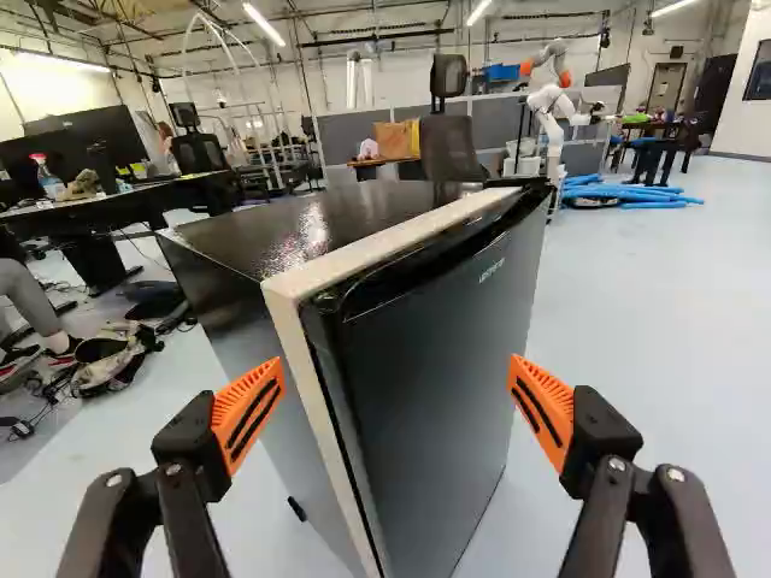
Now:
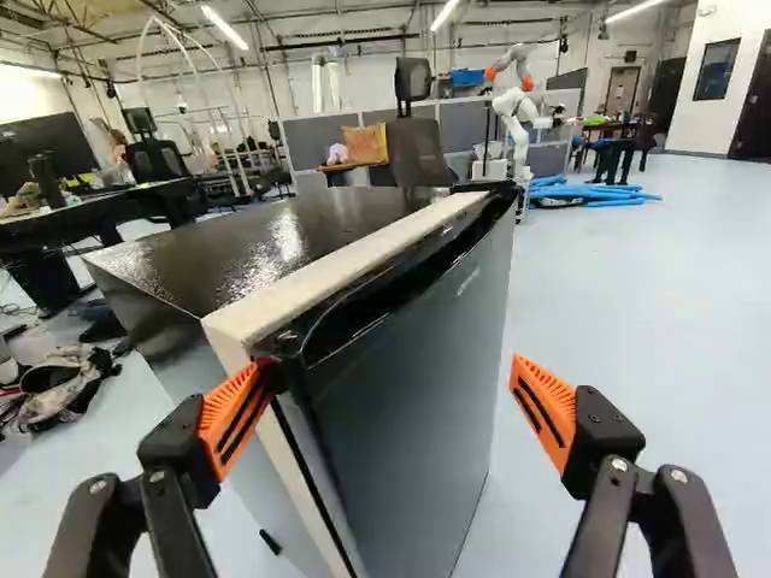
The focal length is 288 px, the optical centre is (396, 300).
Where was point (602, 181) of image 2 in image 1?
[641, 182]
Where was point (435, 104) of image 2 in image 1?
[468, 100]
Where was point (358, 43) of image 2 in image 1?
[392, 39]
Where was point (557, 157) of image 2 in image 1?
[593, 155]
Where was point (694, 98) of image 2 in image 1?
[744, 97]
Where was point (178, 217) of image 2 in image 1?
[217, 207]
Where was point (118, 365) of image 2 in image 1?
[161, 342]
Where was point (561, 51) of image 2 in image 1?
[603, 46]
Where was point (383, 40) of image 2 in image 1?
[417, 35]
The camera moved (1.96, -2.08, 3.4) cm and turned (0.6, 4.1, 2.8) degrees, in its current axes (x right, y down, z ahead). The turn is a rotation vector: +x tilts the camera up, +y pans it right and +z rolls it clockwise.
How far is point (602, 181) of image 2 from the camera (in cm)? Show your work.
Match in image 1: (641, 182)
Lens distortion: small
With the camera's turn undone = (641, 182) rotated by (-0.6, -4.1, -2.8) degrees = (601, 181)
Disparity in x = 601 - 602 = -1 px, too small to triangulate
Depth ≈ 367.2 cm
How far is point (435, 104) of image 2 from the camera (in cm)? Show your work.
Match in image 1: (468, 100)
Lens distortion: small
With the camera's turn undone = (468, 100) rotated by (-0.6, -4.1, -2.8) degrees = (437, 104)
Disparity in x = 437 - 435 = 2 px, too small to triangulate
Depth ≈ 318.9 cm
